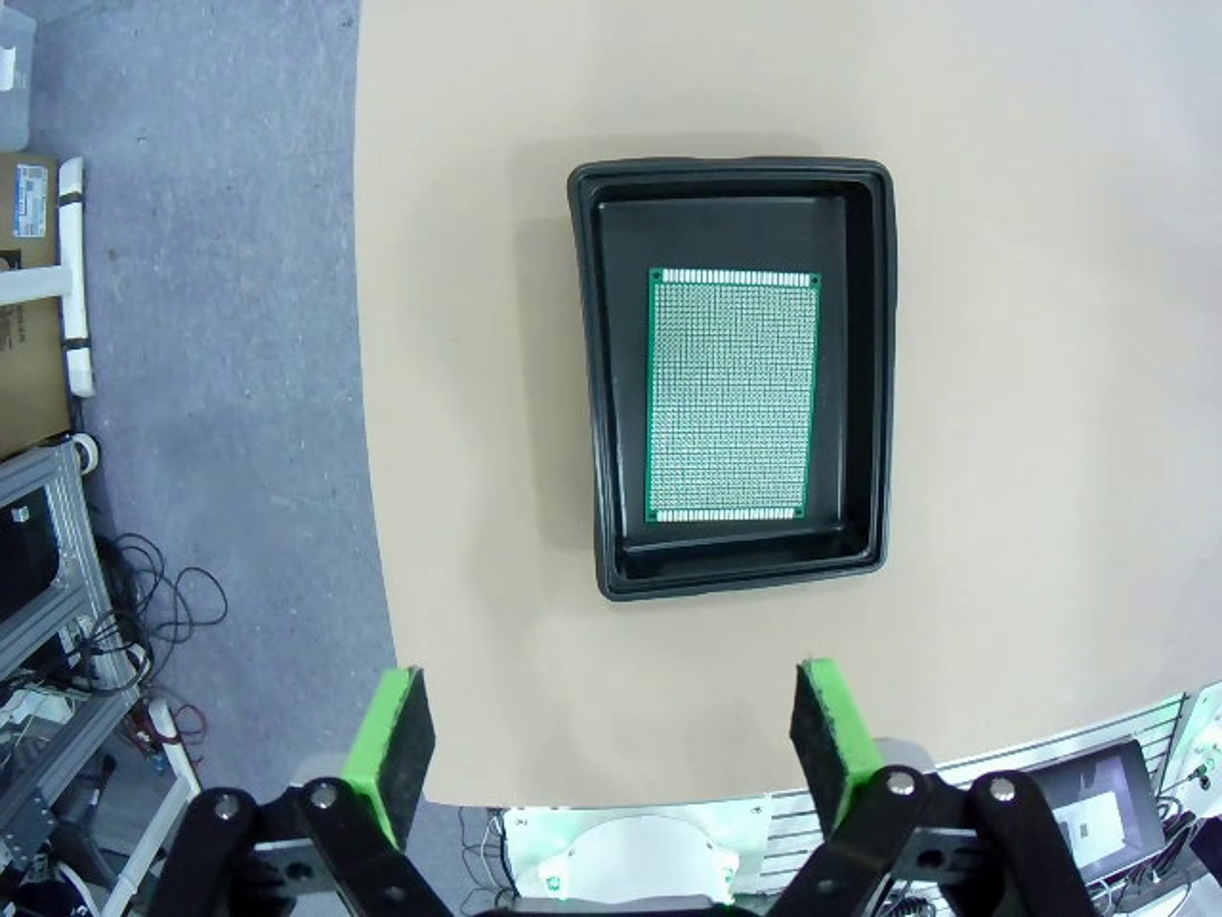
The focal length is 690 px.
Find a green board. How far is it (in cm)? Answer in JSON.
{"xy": [732, 333], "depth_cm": 30.6}
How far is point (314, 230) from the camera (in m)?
1.07
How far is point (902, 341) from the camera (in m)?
0.31
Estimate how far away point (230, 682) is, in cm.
133.0
